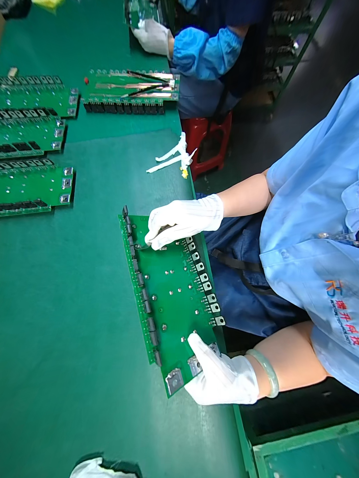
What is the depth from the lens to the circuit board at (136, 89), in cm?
48.1
